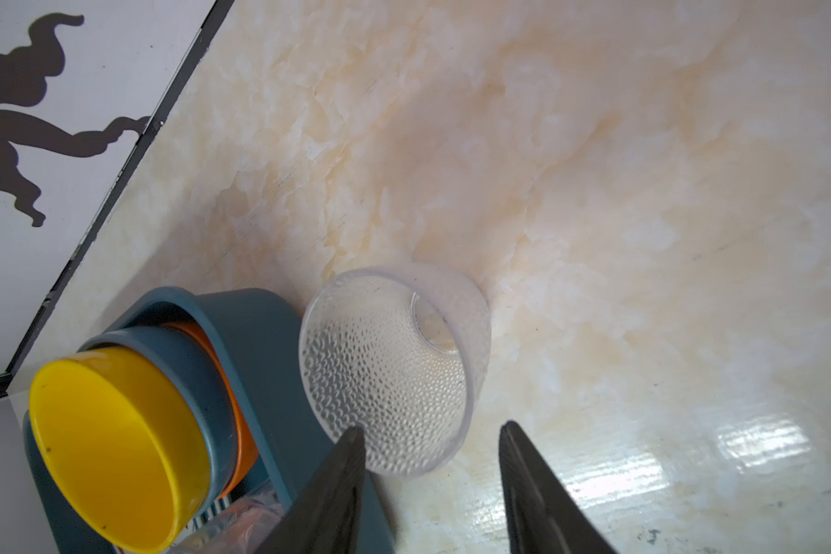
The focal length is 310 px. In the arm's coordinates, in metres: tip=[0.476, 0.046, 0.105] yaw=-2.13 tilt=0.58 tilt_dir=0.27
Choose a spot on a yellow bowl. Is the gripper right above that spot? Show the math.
Yellow bowl: at (118, 437)
Going straight down, the gripper lands at: (497, 345)
Error right in the picture ≈ -0.225 m
Error up in the picture ≈ -0.064 m
Picture right, in the arm's axes = (cos(yaw), sin(yaw)) = (cos(-2.13), sin(-2.13)) = (-0.531, -0.848)
Picture up, in the arm's axes = (-sin(yaw), cos(yaw)) = (0.848, -0.531)
Move = error right * picture right + error up * picture up = -0.225 * (-0.531, -0.848) + (-0.064) * (0.848, -0.531) = (0.065, 0.225) m
Goal = tip + move = (0.476, 0.046) + (0.065, 0.225) = (0.541, 0.271) m
Length of the move = sqrt(0.065^2 + 0.225^2) = 0.234 m
Lined up (within 0.02 m)? 0.234 >= 0.02, so no
